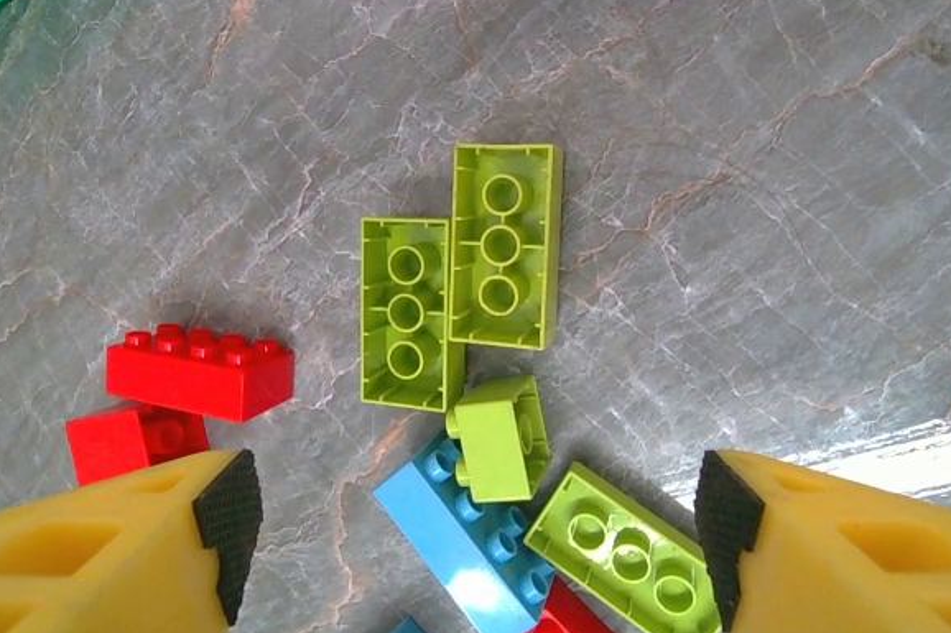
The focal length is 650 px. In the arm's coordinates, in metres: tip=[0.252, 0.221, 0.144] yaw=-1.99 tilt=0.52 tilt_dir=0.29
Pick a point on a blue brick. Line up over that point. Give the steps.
Blue brick: pixel (469, 543)
Where the gripper would land: (611, 319)
Offset right in the image ≈ -0.038 m
Offset up in the image ≈ -0.068 m
Image right, in the arm's axes = (cos(yaw), sin(yaw)) = (cos(-1.99), sin(-1.99)) = (-0.407, -0.913)
Image up, in the arm's axes = (-sin(yaw), cos(yaw)) = (0.913, -0.407)
Move = offset right * image right + offset up * image up = -0.038 * (-0.407, -0.913) + (-0.068) * (0.913, -0.407) = (-0.047, 0.062) m
Goal = tip + move = (0.252, 0.221) + (-0.047, 0.062) = (0.205, 0.283) m
Distance to move = sqrt((-0.047)^2 + 0.062^2) = 0.078 m
Lined up already (within 0.02 m)? 0.078 >= 0.02, so no
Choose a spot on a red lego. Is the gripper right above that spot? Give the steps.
Red lego: pixel (227, 378)
Where the gripper would land: (611, 319)
Offset right in the image ≈ -0.128 m
Offset up in the image ≈ -0.023 m
Image right, in the arm's axes = (cos(yaw), sin(yaw)) = (cos(-1.99), sin(-1.99)) = (-0.407, -0.913)
Image up, in the arm's axes = (-sin(yaw), cos(yaw)) = (0.913, -0.407)
Move = offset right * image right + offset up * image up = -0.128 * (-0.407, -0.913) + (-0.023) * (0.913, -0.407) = (0.031, 0.126) m
Goal = tip + move = (0.252, 0.221) + (0.031, 0.126) = (0.283, 0.347) m
Distance to move = sqrt(0.031^2 + 0.126^2) = 0.130 m
Lined up (within 0.02 m)? 0.130 >= 0.02, so no
